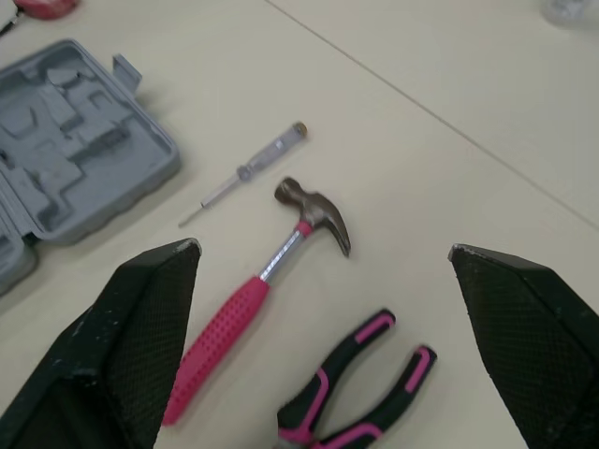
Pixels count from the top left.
Distance of the pliers at 334,366 from the lens?
Roughly 0.220 m.
Given the point at 374,374 and the point at 537,425, return the one farther from the camera.
The point at 374,374 is farther.
Find the distance between the point at 42,18 and the camera.
0.394 m or so.
please estimate depth for the point at 230,311
The point at 230,311 sits about 0.235 m away.
